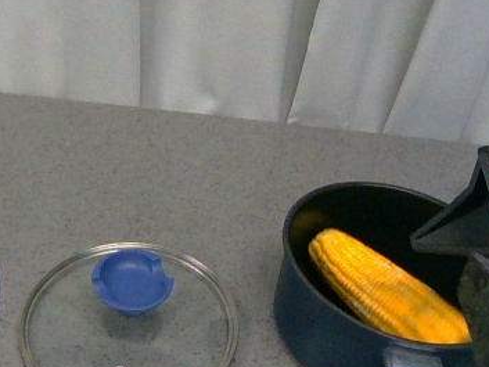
For the fingers to line up with the corn, the hand should shift 0.140 metres right.
Along the tool axis, the lid sits beyond the tool tip by 0.233 metres.
The axial distance from the jaws to the corn is 0.219 metres.
The sideways and vertical offset from the gripper's axis to the lid is 0.045 metres left and 0.258 metres down.
